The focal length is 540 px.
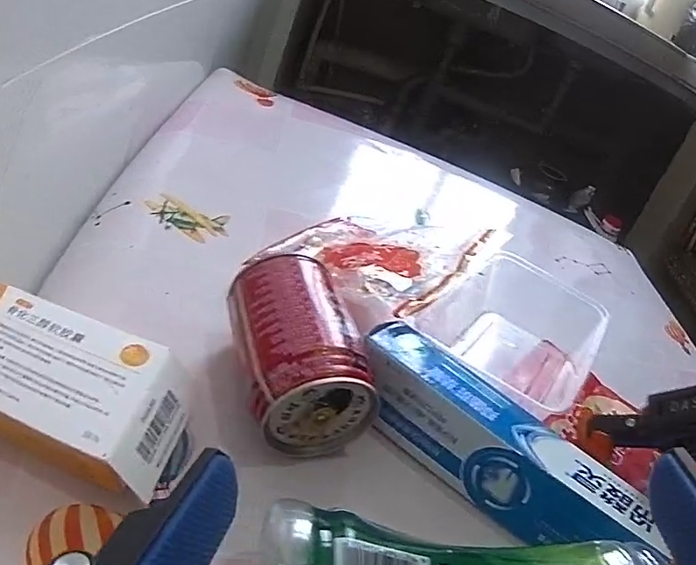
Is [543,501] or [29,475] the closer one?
[29,475]

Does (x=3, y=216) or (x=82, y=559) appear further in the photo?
(x=3, y=216)

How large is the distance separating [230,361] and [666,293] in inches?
46.88

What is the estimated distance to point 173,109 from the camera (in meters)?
0.59

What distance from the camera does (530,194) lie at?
4.346 feet

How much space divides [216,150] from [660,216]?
107.7 centimetres

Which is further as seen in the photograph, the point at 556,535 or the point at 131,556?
the point at 556,535

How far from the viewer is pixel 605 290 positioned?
0.53 m

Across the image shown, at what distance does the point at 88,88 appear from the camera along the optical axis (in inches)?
13.89

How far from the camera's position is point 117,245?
35.2 centimetres

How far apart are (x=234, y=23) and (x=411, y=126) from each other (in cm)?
92.8

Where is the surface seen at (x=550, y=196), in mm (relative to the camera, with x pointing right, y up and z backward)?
(520, 230, -1324)

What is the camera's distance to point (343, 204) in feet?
1.62

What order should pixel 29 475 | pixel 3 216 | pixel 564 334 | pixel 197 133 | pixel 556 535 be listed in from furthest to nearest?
pixel 197 133, pixel 564 334, pixel 3 216, pixel 556 535, pixel 29 475

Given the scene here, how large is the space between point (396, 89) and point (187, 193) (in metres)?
1.32

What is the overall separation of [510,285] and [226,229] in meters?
0.25

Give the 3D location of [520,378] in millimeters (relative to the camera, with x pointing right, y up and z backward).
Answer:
(123, -69, -368)

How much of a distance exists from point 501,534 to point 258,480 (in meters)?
0.13

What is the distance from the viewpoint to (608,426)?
289 millimetres

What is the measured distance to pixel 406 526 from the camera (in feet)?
0.82

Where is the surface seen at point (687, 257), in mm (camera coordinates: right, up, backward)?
(776, 66, -1064)

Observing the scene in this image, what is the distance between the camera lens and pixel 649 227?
1.17 meters

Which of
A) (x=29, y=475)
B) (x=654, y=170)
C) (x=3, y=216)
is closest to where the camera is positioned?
(x=29, y=475)
